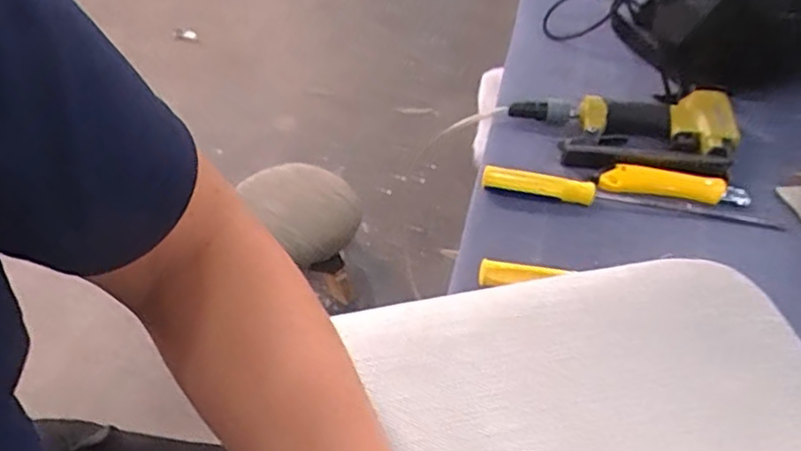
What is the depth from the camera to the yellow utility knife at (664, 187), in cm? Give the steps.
Edges: (599, 177), (748, 195)
Physical size parallel to the image plane ≈ 15.9 cm
Size in the image = √((748 − 599)² + (195 − 177)²) = 150 px
Focal length ≈ 630 px
Distance = focal length × physical size / size in the image = 630 × 15.9 / 150 = 66.8 cm
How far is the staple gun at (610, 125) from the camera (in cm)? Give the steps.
Edges: (510, 116), (740, 132)
Physical size parallel to the image plane ≈ 26.1 cm
Size in the image = √((740 − 510)² + (132 − 116)²) = 231 px
Distance = focal length × physical size / size in the image = 630 × 26.1 / 231 = 71.2 cm
